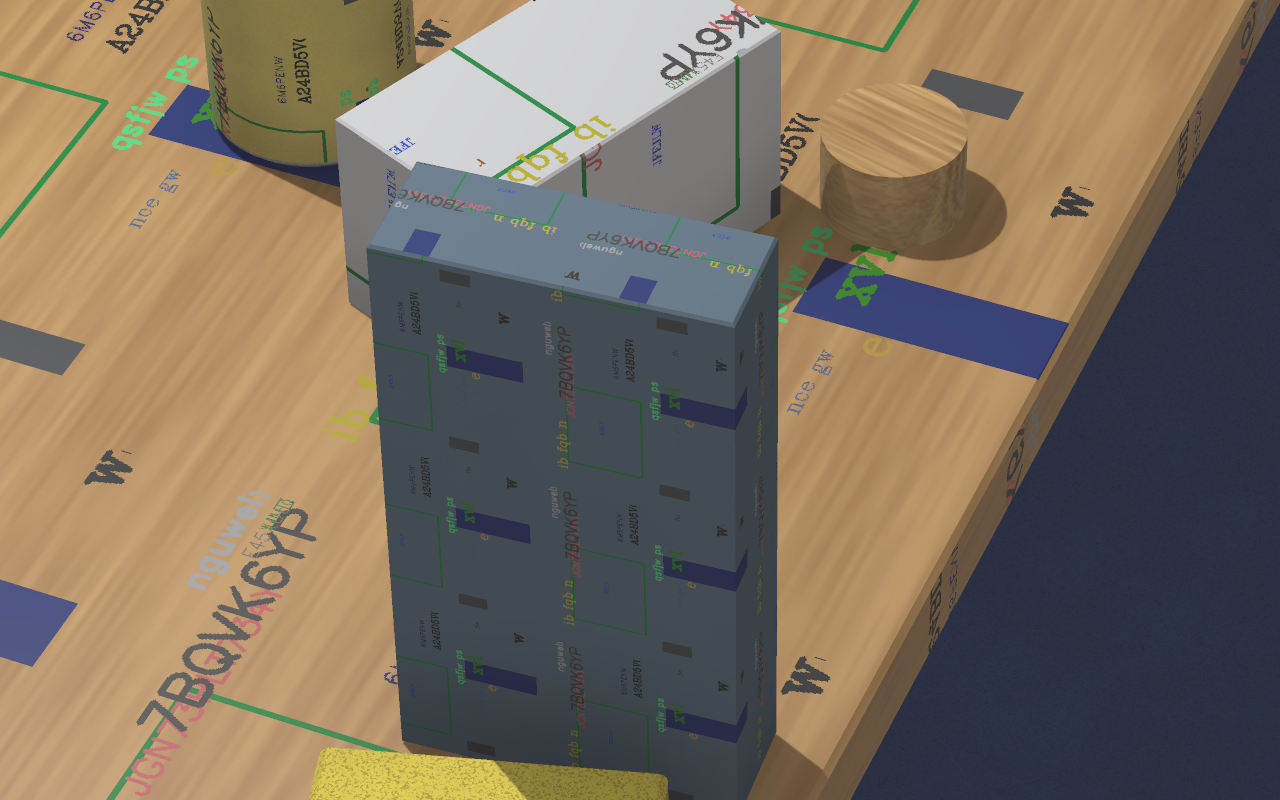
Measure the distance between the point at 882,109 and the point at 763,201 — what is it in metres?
0.047

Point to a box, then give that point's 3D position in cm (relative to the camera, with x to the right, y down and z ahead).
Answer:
(579,479), at (-1.6, 2.1, 124.4)

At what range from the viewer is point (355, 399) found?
1440mm

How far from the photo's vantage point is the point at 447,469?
4.126 ft

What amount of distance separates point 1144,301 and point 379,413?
1.285 metres

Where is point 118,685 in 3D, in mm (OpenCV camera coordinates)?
(-147, 80, 1355)

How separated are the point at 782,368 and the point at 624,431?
0.744 ft

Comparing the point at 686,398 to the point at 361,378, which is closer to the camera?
the point at 686,398

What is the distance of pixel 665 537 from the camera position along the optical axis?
124.7 cm

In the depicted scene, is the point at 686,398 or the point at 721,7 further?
the point at 721,7

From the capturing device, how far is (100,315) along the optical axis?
147.0cm

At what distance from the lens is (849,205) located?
1.481m

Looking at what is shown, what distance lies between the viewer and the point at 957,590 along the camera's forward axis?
4.627 feet

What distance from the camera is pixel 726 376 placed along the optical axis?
3.941 ft

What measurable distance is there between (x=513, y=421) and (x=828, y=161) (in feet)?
0.886

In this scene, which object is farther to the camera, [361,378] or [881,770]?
[881,770]

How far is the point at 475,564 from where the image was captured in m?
1.279

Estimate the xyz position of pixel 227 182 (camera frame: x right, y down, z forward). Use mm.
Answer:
(-130, -68, 1515)
